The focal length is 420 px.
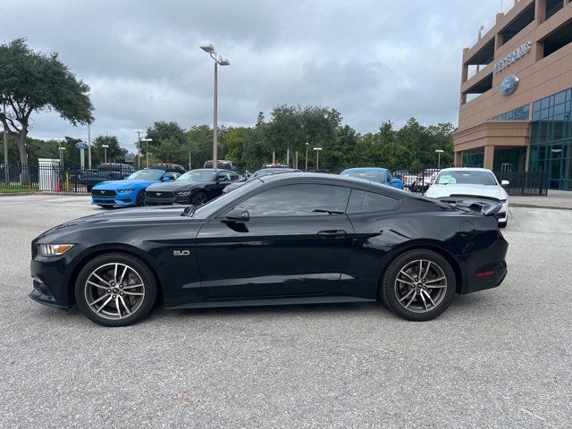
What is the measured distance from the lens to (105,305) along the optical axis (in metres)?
3.88

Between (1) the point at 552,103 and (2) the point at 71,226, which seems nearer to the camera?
(2) the point at 71,226

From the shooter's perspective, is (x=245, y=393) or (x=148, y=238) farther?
(x=148, y=238)

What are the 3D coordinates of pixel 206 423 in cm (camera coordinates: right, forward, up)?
(-47, 251, -123)

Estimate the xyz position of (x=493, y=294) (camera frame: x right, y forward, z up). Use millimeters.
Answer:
(2495, 5086, -960)

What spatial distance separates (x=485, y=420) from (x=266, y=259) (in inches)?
83.8

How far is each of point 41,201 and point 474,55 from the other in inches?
1917

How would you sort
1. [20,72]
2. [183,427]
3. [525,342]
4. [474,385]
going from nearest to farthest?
[183,427] → [474,385] → [525,342] → [20,72]

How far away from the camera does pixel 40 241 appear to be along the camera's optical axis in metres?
3.99

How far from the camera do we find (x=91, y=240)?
12.6ft

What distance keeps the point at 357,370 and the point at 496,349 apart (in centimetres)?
128

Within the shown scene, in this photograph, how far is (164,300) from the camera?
3.91 m

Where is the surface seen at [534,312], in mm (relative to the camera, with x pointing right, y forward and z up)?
(2623, 4465, -1031)

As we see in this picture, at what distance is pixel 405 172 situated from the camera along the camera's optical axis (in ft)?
84.6

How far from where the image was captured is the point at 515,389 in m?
2.89

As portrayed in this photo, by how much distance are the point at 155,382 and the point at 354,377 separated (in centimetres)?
140

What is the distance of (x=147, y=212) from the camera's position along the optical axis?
459 centimetres

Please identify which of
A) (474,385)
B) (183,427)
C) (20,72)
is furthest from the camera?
(20,72)

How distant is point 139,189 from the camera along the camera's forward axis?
563 inches

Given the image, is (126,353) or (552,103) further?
(552,103)

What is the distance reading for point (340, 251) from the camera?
13.2ft

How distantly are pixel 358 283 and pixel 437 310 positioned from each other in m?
0.83

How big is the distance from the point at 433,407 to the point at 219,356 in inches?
63.6
